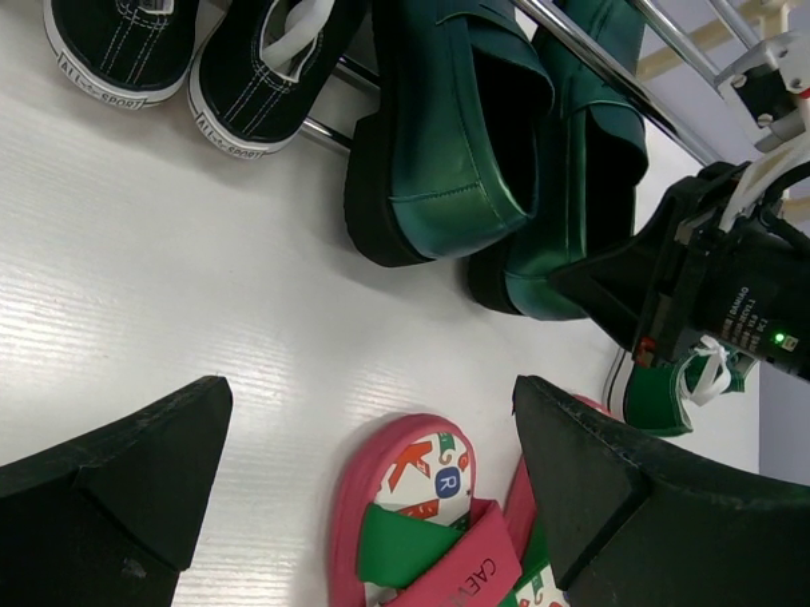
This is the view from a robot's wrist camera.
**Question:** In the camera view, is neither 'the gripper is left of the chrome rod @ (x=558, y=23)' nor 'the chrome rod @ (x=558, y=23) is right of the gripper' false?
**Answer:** Yes.

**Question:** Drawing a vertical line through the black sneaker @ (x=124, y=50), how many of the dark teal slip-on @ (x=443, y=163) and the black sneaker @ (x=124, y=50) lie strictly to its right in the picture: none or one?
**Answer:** One.

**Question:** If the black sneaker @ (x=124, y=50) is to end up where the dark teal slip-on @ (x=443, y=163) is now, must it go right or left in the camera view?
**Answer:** Right.

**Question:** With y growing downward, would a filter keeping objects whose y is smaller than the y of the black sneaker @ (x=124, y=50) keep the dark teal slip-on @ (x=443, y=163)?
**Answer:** No.

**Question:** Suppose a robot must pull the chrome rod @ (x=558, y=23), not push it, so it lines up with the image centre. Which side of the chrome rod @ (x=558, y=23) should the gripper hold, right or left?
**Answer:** Left.

